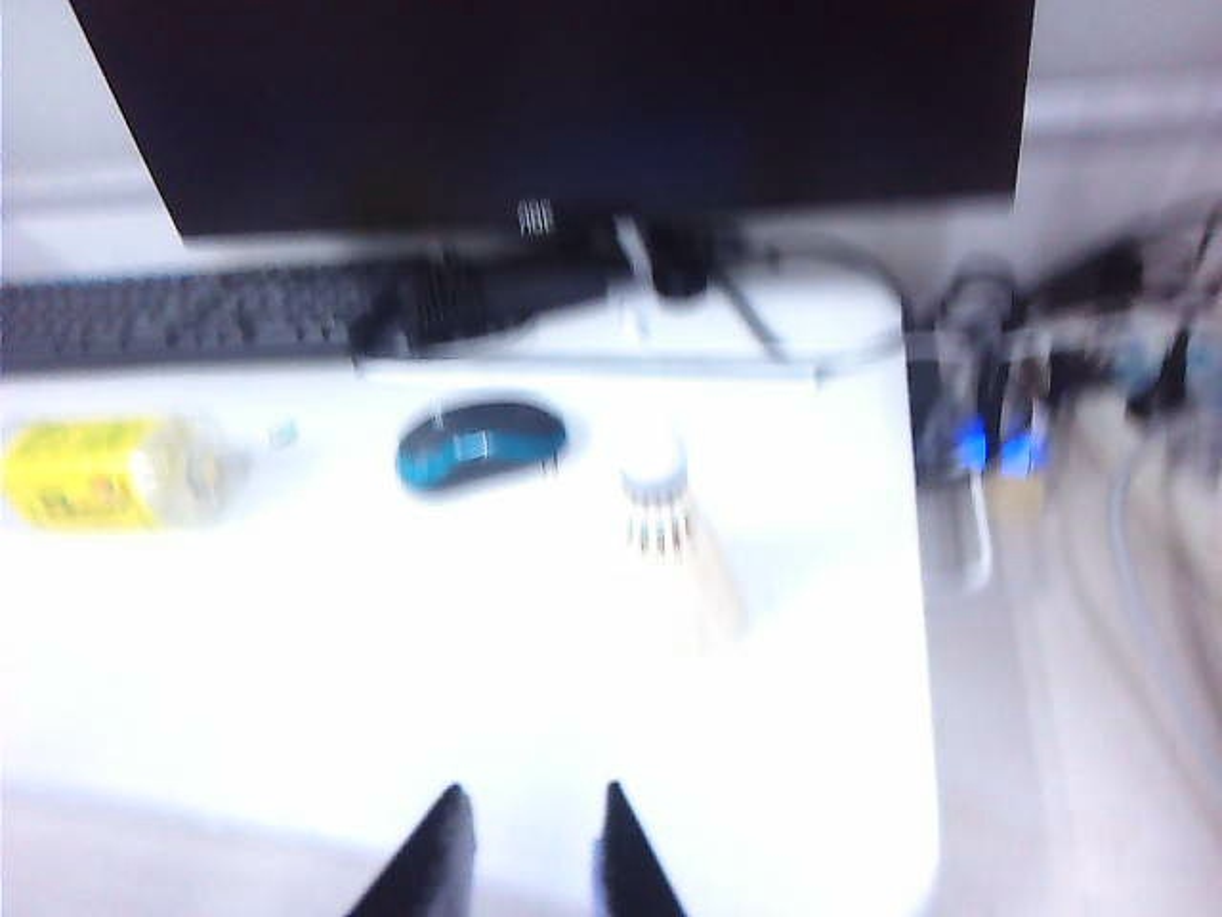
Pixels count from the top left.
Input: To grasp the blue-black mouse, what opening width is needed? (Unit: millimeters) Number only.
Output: 41
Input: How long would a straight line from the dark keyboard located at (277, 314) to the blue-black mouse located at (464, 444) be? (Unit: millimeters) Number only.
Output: 255
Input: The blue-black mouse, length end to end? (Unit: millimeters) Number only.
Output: 92
